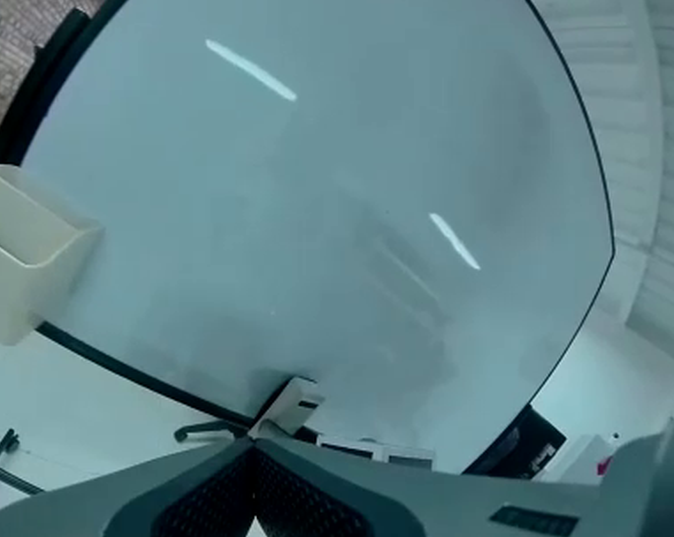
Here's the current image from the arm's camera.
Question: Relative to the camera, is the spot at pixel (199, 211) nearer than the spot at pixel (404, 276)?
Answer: Yep

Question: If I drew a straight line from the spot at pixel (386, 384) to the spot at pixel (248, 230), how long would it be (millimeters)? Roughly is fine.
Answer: Straight line: 325 mm.

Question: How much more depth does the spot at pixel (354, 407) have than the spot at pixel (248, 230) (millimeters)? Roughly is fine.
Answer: 143 mm farther.

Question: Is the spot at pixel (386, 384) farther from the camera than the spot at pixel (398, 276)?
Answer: Yep

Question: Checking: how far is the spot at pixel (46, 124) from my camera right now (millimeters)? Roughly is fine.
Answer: Looks like 147 mm.

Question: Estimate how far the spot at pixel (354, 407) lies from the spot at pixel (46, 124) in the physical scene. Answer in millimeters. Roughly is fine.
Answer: That's roughly 552 mm.

